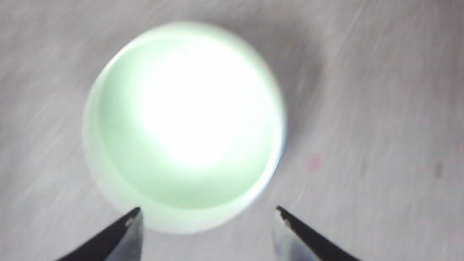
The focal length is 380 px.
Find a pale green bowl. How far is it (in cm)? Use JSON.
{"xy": [184, 122], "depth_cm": 32.1}
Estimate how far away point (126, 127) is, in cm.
29.9
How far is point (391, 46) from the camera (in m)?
0.297
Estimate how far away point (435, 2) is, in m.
0.289
